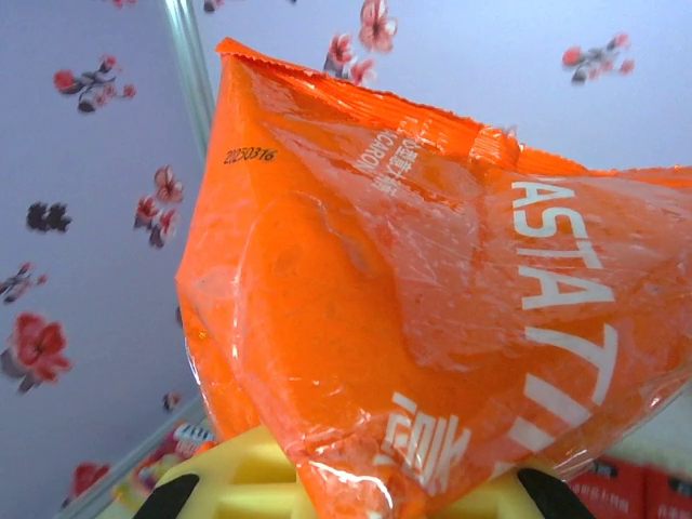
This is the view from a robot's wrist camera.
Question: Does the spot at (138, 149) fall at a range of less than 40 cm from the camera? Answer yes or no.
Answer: No

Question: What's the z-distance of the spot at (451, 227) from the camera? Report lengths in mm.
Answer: Close to 93 mm.

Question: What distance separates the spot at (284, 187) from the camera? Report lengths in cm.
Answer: The spot at (284, 187) sits about 8.6 cm away.

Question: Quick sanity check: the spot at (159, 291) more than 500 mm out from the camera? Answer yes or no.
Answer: Yes

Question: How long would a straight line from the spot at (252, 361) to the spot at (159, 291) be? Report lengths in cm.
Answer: That's roughly 76.1 cm.

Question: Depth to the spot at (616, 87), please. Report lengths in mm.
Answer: Around 453 mm.

